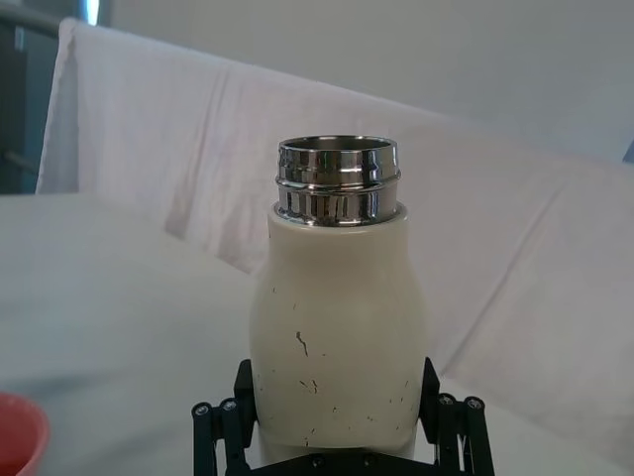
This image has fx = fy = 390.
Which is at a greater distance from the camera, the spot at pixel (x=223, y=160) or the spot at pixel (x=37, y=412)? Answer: The spot at pixel (x=223, y=160).
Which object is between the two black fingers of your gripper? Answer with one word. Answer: Bottle
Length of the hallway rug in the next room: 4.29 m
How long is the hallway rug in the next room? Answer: The hallway rug is 4.29 m long.
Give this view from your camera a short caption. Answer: A robot's black gripper holds an open, scuffed cream bottle in front of a draped white cloth.
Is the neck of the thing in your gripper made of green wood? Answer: No, it's shiny silver metal.
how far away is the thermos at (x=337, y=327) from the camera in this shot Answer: 12.7 cm.
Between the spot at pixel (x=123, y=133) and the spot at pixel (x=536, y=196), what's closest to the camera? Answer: The spot at pixel (x=536, y=196).
